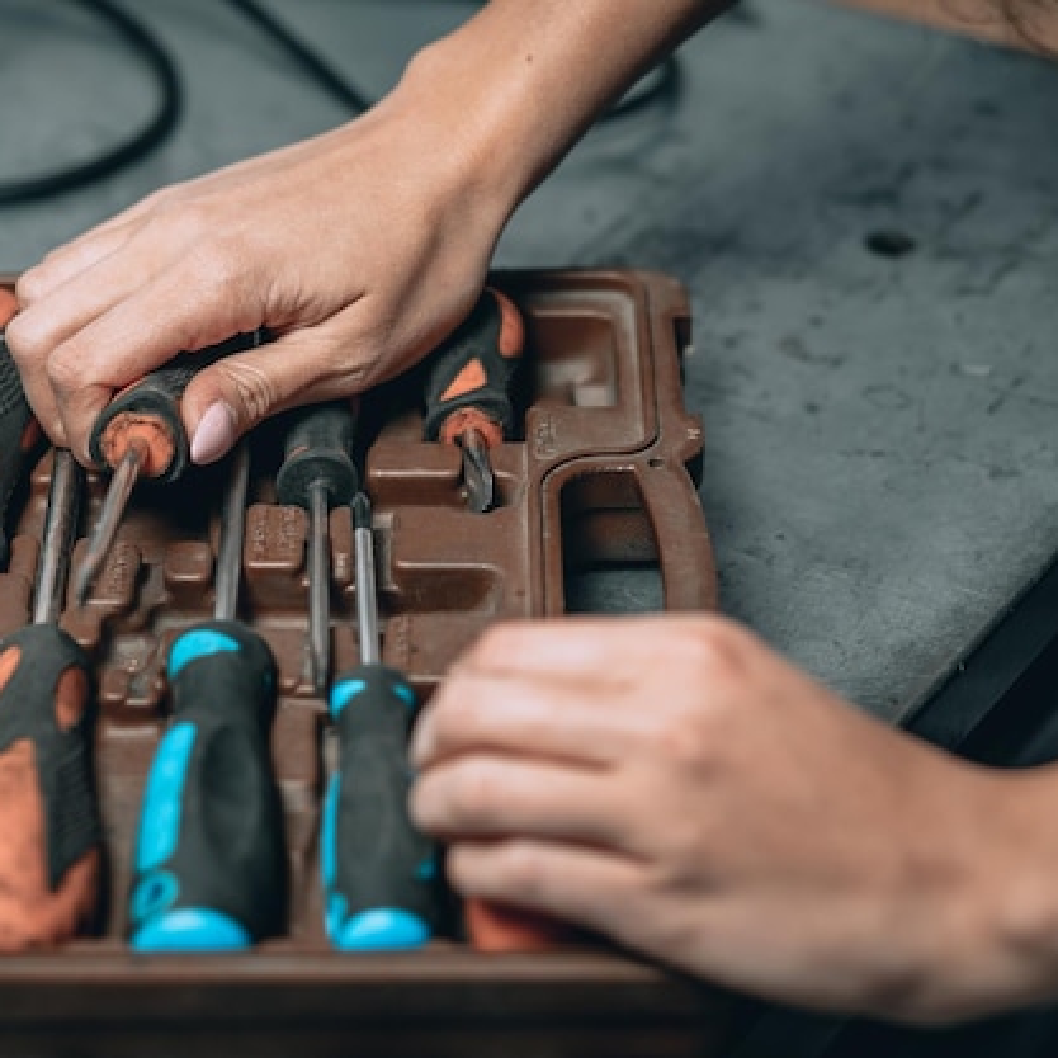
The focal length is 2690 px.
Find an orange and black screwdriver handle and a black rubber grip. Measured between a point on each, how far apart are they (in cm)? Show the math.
Orange and black screwdriver handle: pixel (21, 808), depth ≈ 67.3 cm
Black rubber grip: pixel (211, 803), depth ≈ 67.8 cm
Gap in the image plane ≈ 4.7 cm
Depth gap = 67.8 − 67.3 = 0.5 cm
Straight-line distance = √(gap in the image plane² + depth gap²) = √(4.7² + 0.5²) = 4.7 cm
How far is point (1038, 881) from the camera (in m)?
0.622
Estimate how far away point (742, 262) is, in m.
0.962
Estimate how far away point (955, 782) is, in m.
0.631
